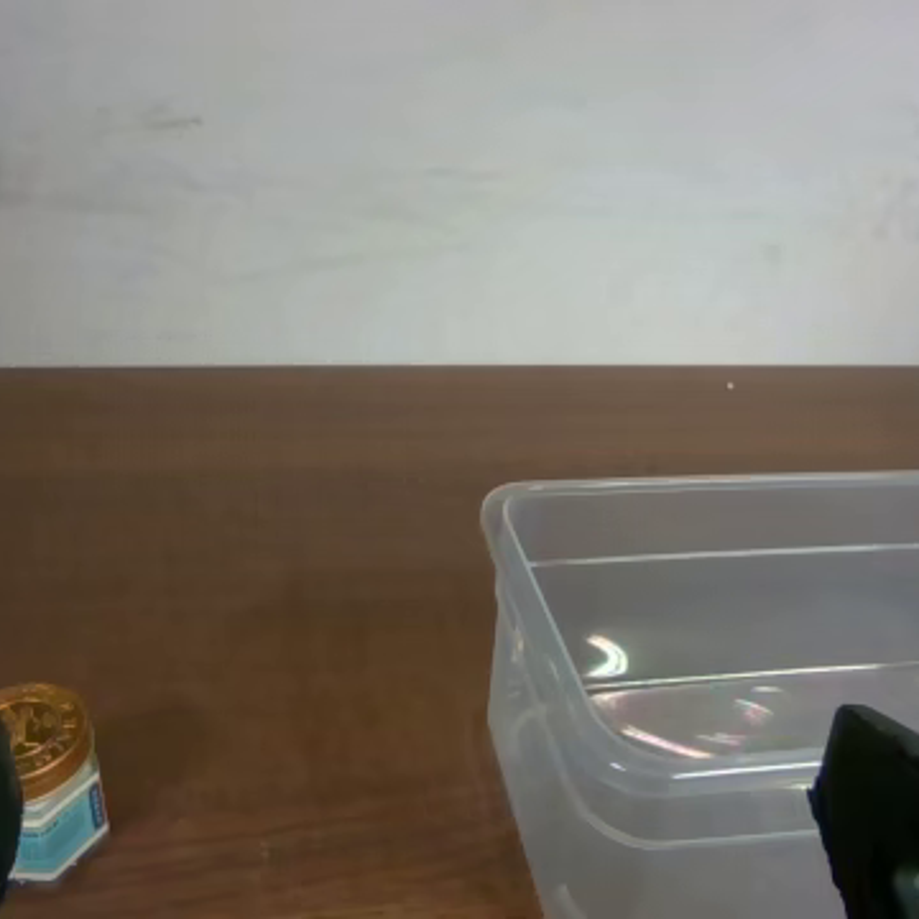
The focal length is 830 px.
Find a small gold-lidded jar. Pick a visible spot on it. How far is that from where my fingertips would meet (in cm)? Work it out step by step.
Where the fingertips would meet: at (418, 753), depth ≈ 9.5 cm
Small gold-lidded jar: at (42, 710), depth ≈ 24.9 cm
Forward = object depth - fingertip depth = 24.9 - 9.5 = 15.4 cm
Right of the fingertips ≈ -11.5 cm
Down from the fingertips ≈ 4.2 cm
Total distance = √(forward² + right² + down²) = √(15.4² + (-11.5)² + 4.2²) = 19.7 cm
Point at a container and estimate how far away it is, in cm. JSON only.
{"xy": [726, 603], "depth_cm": 33.2}
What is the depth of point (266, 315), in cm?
60.1
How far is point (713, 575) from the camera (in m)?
0.323
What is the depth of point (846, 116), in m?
0.615
